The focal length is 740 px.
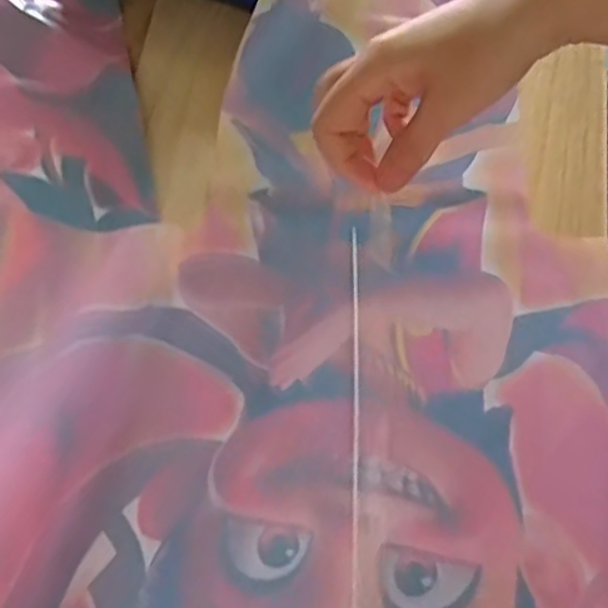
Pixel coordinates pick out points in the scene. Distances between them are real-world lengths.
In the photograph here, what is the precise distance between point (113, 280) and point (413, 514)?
0.210 metres

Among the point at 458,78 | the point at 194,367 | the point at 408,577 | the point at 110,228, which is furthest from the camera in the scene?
the point at 110,228

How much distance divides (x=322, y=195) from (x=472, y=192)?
9.4cm

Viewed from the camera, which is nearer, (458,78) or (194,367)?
(458,78)

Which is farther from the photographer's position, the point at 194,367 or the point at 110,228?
the point at 110,228

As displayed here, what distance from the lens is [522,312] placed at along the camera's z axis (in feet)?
1.362

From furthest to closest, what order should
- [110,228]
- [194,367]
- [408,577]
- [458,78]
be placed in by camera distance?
[110,228], [194,367], [408,577], [458,78]

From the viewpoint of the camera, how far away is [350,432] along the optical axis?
397 millimetres

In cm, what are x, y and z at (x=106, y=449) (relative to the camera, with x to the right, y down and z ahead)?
(-9.8, 7.2, 39.9)

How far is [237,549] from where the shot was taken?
0.383 meters

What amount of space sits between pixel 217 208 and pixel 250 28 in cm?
12.9

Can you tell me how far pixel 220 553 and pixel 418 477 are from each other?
4.08 inches

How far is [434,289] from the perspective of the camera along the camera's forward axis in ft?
1.387

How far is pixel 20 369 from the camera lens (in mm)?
428

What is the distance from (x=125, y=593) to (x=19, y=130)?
0.290 meters

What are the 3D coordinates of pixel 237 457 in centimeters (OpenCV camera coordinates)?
(-3.3, 7.8, 39.8)

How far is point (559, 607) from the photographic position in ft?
1.165

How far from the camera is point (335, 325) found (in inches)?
16.62

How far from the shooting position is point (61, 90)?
1.625 feet

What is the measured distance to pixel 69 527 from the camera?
0.383 metres

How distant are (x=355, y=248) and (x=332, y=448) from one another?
4.60 inches

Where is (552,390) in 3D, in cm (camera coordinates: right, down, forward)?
(13.4, 4.7, 39.3)
